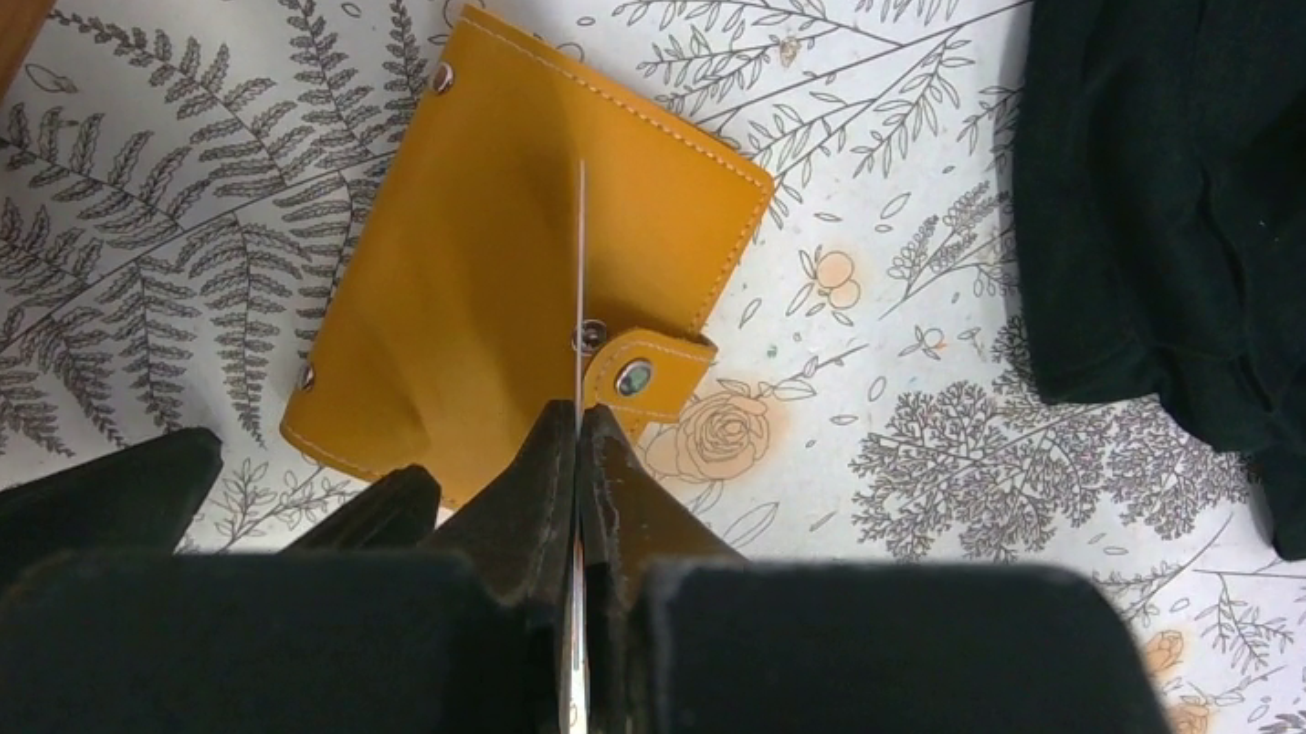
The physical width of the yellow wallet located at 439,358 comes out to 3.3 inches.
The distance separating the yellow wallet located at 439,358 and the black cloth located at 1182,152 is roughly 6.9 inches.
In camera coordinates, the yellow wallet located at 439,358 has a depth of 6.9 inches.
